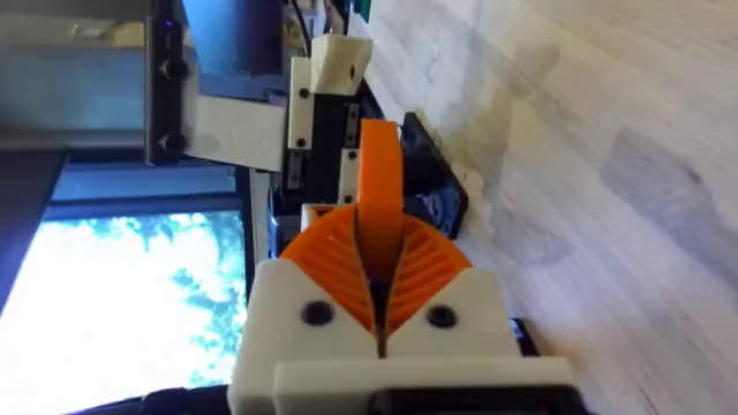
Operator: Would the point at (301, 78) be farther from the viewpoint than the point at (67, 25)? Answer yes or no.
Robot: no
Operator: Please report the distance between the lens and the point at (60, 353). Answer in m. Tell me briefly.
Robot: The depth is 2.32 m.
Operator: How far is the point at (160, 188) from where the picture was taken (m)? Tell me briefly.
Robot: 3.17 m from the camera.
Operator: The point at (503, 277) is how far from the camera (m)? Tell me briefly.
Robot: About 0.41 m from the camera.
